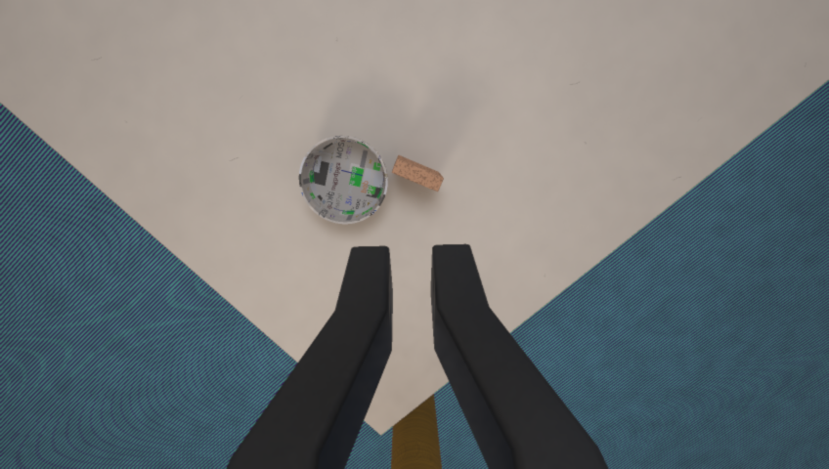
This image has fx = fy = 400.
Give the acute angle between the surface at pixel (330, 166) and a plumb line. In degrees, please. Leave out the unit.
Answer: 90
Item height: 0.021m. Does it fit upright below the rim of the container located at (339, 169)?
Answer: yes
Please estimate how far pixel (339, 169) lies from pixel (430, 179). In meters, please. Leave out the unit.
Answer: 0.097
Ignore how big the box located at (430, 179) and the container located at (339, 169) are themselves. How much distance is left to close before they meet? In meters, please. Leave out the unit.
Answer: 0.005
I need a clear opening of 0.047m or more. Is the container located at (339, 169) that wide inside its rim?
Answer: yes
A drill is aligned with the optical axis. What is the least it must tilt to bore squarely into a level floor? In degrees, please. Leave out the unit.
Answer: 15
